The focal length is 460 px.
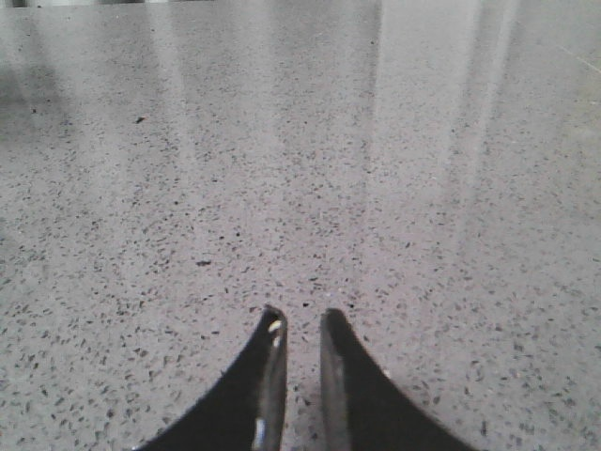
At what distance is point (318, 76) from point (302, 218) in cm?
19.1

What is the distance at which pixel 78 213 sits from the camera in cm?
22.4

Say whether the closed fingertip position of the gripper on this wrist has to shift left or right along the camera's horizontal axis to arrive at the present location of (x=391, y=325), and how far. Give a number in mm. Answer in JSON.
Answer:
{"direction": "right", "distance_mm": 31}

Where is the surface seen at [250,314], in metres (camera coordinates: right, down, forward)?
(-0.020, 0.037, 0.173)

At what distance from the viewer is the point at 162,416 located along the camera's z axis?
0.463 feet

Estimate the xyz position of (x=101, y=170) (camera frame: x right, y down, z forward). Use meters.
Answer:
(-0.112, -0.025, 0.257)

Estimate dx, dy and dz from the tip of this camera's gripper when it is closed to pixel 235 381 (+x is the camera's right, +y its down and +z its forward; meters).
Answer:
(-0.013, -0.003, -0.036)

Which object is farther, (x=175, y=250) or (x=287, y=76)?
(x=287, y=76)

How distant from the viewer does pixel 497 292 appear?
0.181m

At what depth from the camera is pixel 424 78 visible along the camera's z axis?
367 millimetres

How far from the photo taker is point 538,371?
15.3 cm

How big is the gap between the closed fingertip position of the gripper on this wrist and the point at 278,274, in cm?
7.3

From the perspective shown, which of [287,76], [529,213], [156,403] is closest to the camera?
[156,403]

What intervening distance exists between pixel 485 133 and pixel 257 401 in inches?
9.94

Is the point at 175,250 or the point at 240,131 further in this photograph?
the point at 240,131

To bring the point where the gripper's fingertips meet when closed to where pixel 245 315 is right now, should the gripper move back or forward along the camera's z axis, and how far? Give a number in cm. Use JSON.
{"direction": "forward", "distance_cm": 5.5}

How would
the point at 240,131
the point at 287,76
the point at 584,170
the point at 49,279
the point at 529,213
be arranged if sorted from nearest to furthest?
the point at 49,279, the point at 529,213, the point at 584,170, the point at 240,131, the point at 287,76

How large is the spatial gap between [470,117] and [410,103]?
43 mm

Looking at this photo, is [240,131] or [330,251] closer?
[330,251]

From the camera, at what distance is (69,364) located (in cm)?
15.6

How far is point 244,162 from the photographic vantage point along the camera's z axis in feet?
0.863

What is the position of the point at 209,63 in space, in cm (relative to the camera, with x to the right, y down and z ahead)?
(-8.1, -13.1, 39.9)

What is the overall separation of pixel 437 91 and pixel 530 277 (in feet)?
0.647

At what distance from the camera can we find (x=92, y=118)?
31.1 cm

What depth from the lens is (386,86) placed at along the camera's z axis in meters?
0.355

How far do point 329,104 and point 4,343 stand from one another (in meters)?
0.240

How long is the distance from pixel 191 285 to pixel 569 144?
23.4 centimetres
